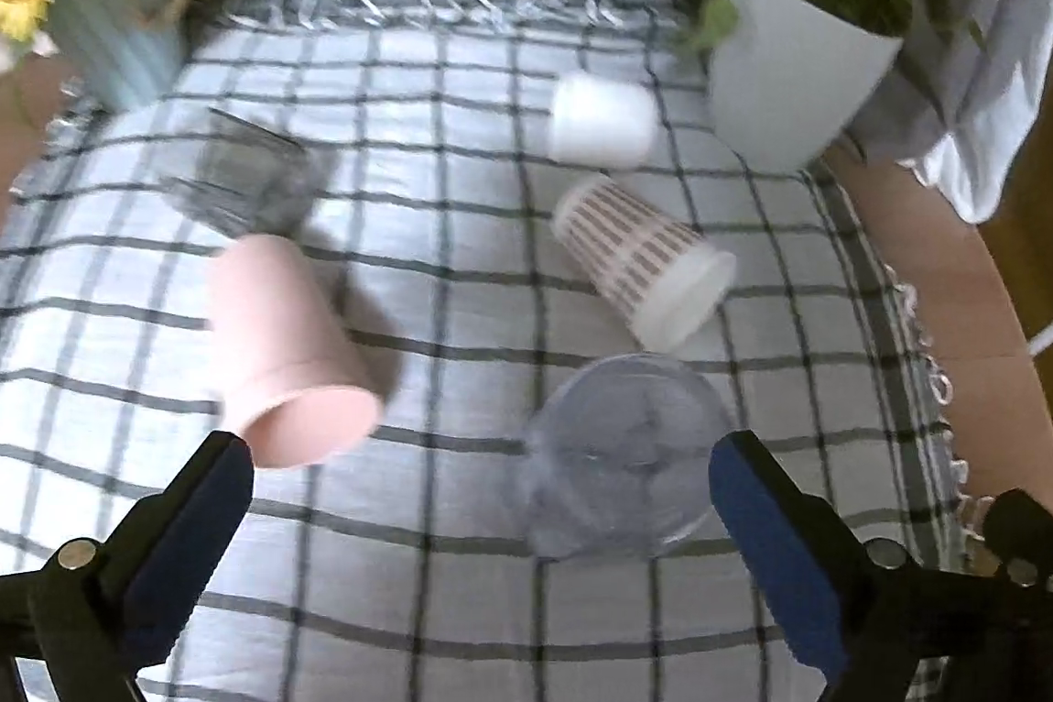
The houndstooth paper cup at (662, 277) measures 57mm across.
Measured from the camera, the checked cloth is 220mm away.
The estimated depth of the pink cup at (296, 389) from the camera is 219mm.
